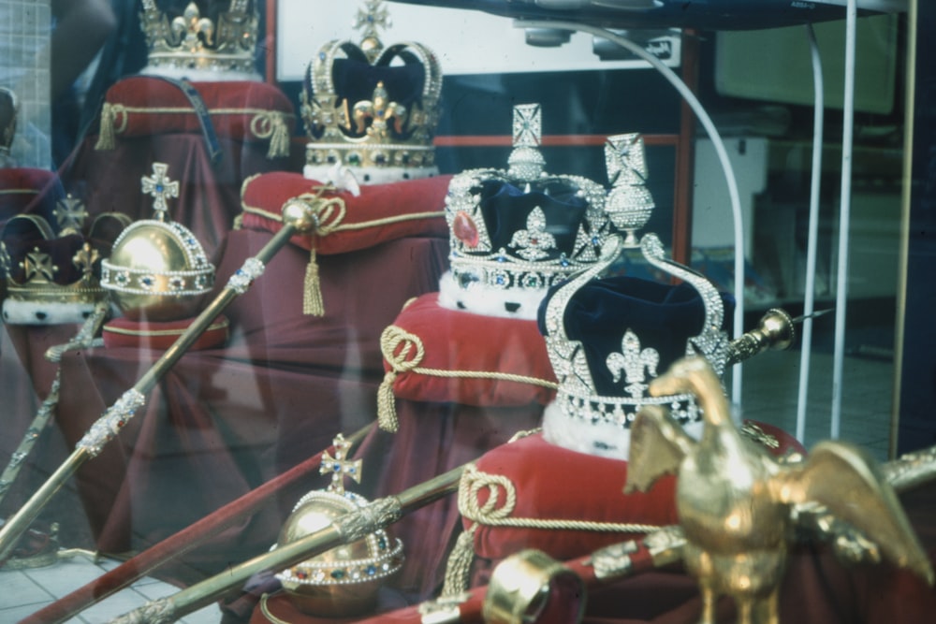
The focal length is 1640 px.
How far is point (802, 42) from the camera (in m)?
1.57
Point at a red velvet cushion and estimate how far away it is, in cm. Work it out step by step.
Position in the image: (575, 496)
Edge pixels: (465, 521), (802, 451)
Span in the image = sqrt((802 - 465)^2 + (521 - 451)^2) = 344 px
Actual span: about 34.2 cm
Depth = focal length * actual span / span in the image = 1640 * 34.2 / 344 = 163.0 cm
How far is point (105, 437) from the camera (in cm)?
237.8
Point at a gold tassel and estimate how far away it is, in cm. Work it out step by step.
Position in the image: (313, 288)
Edge pixels: (312, 248), (314, 315)
Span in the image = sqrt((314 - 312)^2 + (315 - 248)^2) = 67 px
Actual span: about 10.6 cm
Depth = focal length * actual span / span in the image = 1640 * 10.6 / 67 = 259.5 cm
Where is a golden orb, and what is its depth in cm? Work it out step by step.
Position in the image: (339, 564)
Edge pixels: (315, 491), (353, 615)
Span in the image = sqrt((353 - 315)^2 + (615 - 491)^2) = 130 px
Actual span: about 14.9 cm
Depth = focal length * actual span / span in the image = 1640 * 14.9 / 130 = 188.0 cm
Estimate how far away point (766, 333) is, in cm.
164.9
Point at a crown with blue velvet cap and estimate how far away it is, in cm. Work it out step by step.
Position in the image: (626, 328)
Edge pixels: (604, 455), (640, 140)
Span in the image = sqrt((640 - 604)^2 + (455 - 140)^2) = 317 px
Actual span: about 32.1 cm
Depth = focal length * actual span / span in the image = 1640 * 32.1 / 317 = 166.1 cm
